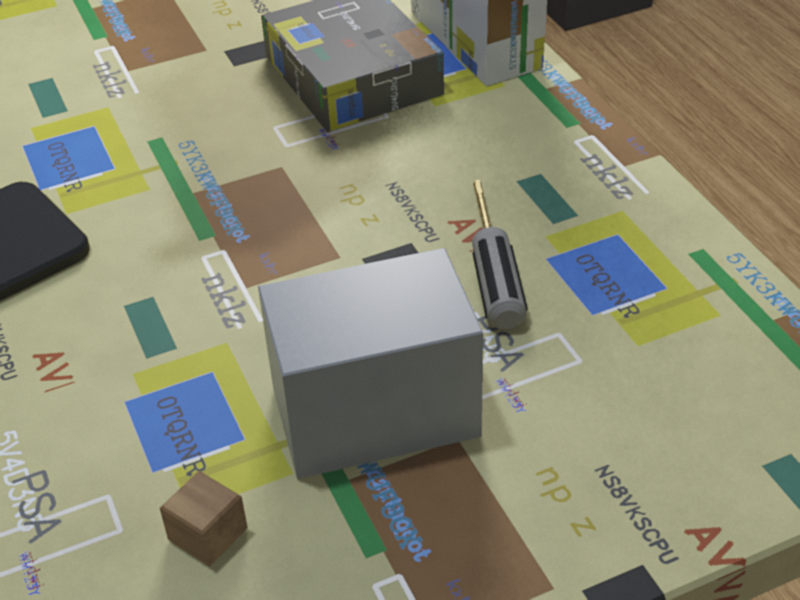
Q: How far does the block at 373,361 lie from the point of view of this shot, in centimetres? Number only.
A: 45.5
Q: How far from the camera would you say the cube at 204,518 is, in centimetres? Number only.
A: 45.0
Q: Along the viewing direction, how far away is the surface at 322,471, in centimetres? Number only.
A: 48.9
